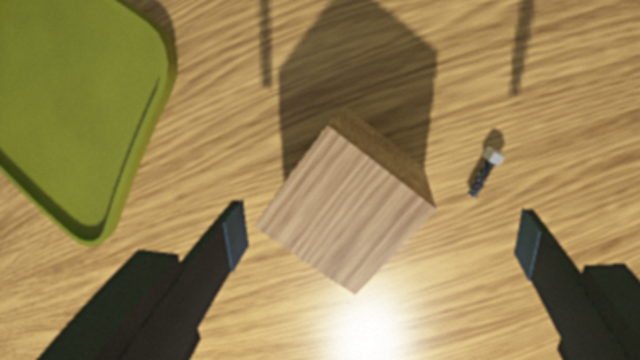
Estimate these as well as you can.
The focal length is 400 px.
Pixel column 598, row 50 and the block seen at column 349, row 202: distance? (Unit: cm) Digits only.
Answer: 14.7
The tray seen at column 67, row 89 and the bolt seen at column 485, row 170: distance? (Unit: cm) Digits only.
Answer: 24.5
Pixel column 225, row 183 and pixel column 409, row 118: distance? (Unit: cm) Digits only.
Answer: 10.3
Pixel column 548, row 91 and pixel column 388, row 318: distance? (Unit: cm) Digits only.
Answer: 15.9
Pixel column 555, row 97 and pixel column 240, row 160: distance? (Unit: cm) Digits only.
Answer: 16.5
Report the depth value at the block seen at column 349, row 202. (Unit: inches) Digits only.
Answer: 5.9
